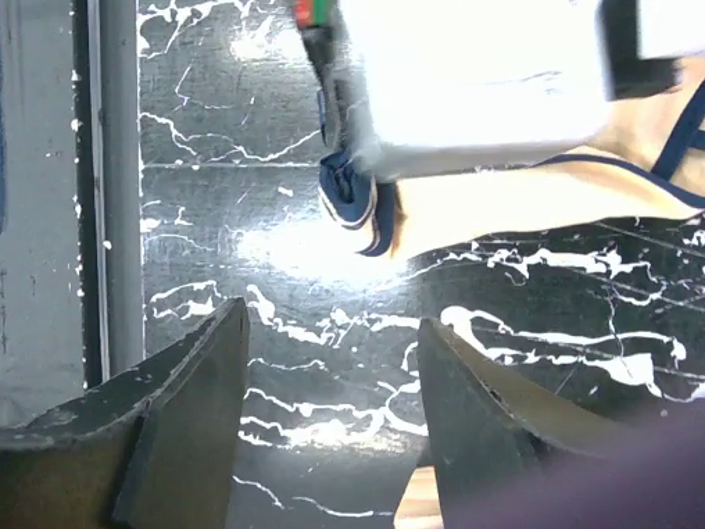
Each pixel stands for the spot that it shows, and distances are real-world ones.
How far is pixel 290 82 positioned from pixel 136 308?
15.7 centimetres

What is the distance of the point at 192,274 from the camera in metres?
0.299

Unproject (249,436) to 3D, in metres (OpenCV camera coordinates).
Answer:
(-0.057, 0.095, 0.298)

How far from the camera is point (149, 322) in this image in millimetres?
311

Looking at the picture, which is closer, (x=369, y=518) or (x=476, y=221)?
(x=476, y=221)

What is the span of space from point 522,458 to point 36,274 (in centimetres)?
33.9

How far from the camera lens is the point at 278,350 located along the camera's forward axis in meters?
0.288

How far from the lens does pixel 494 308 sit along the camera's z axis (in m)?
0.255

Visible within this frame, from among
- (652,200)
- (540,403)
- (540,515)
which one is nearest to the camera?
(540,515)

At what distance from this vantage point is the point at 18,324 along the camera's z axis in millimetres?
334

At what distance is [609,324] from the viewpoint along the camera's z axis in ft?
0.791

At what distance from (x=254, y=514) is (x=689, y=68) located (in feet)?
0.985

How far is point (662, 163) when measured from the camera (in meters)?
0.228

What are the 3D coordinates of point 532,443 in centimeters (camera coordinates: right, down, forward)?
(2.2, 2.2, 6.7)

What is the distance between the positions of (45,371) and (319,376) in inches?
7.19

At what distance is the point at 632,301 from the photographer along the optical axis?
0.780 feet

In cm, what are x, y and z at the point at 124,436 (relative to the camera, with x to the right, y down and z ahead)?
(-3.0, 2.3, 7.0)

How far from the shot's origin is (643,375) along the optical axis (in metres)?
0.239

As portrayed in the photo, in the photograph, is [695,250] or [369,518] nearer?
[695,250]

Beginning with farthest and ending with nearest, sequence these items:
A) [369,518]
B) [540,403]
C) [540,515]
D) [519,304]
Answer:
[369,518] → [519,304] → [540,403] → [540,515]

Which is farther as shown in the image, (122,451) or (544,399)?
(544,399)

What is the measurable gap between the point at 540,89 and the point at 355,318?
0.651 feet

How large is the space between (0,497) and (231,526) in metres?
0.293
